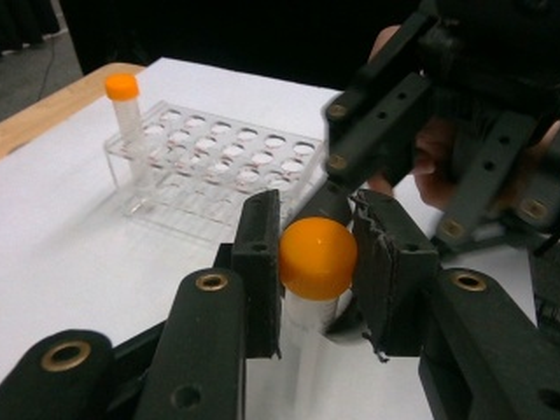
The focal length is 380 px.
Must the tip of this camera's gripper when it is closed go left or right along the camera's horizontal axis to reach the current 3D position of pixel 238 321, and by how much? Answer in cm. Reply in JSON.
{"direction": "left", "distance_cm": 1.8}

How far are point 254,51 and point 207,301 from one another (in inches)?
42.74

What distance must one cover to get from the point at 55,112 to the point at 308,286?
505 millimetres

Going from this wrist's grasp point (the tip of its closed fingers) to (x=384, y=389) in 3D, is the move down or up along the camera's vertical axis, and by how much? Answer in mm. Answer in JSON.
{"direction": "down", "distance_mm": 102}

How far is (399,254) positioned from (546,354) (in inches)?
1.07

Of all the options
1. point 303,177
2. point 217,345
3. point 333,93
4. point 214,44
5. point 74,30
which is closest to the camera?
point 217,345

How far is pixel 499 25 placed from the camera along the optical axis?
12.4cm

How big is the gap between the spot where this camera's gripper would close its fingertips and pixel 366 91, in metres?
0.065

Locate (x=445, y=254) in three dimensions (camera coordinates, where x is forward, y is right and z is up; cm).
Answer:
(11.4, 5.0, -1.4)

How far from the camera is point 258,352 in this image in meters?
0.081

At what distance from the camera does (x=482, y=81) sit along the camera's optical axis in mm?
128

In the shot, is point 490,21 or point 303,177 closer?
point 490,21

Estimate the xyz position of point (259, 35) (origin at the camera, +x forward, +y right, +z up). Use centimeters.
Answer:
(100.7, -5.4, 46.4)

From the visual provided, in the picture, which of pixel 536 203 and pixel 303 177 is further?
pixel 303 177

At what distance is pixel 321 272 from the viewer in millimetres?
105

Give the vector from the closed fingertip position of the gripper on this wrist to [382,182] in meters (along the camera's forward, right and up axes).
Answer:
(0.047, 0.032, 0.018)

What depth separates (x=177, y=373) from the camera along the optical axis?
0.052 metres

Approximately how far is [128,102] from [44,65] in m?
2.099

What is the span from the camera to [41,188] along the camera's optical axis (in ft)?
1.154

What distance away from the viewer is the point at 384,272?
0.078 metres

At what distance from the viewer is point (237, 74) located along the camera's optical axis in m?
0.541

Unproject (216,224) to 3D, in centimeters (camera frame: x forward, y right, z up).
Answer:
(31.7, -5.3, -1.2)

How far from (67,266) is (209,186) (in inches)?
5.07

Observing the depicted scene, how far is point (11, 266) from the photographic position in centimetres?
28.5

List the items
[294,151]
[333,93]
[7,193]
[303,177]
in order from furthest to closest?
1. [333,93]
2. [7,193]
3. [294,151]
4. [303,177]

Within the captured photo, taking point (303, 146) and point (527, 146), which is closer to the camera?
point (527, 146)

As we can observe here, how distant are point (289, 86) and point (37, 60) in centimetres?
202.1
